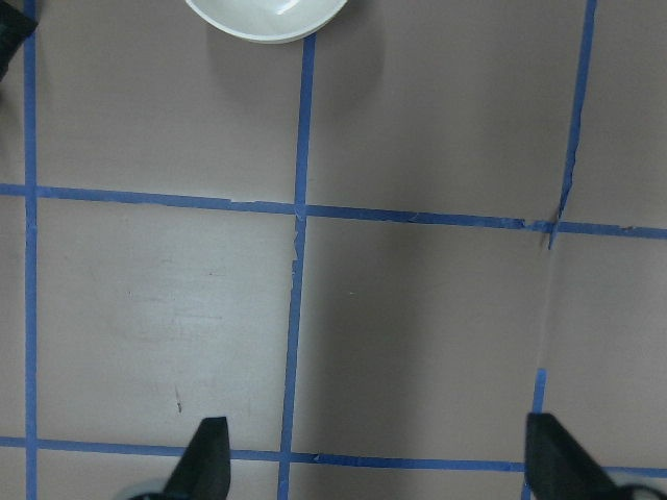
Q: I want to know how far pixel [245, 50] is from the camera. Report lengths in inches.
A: Looks like 16.5 inches.
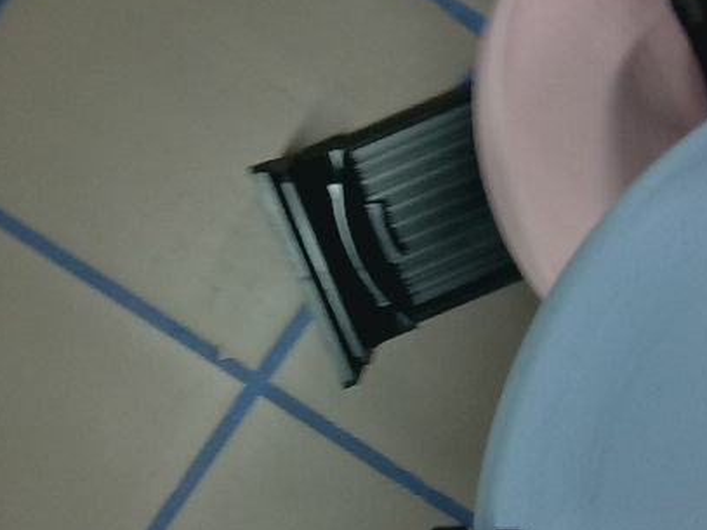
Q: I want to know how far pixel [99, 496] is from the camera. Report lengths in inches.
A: Looks like 19.6 inches.
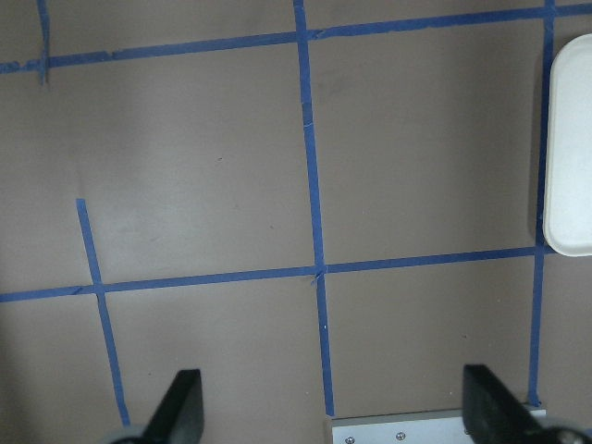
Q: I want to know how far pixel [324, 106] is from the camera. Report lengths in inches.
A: Looks like 17.0 inches.
